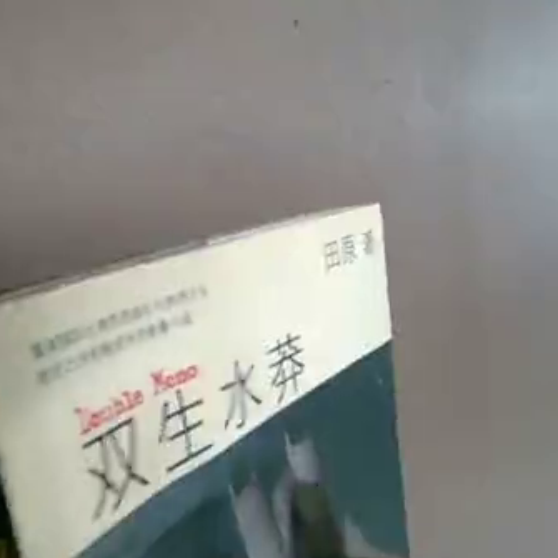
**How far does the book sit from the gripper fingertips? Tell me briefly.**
Roughly 2.7 centimetres.

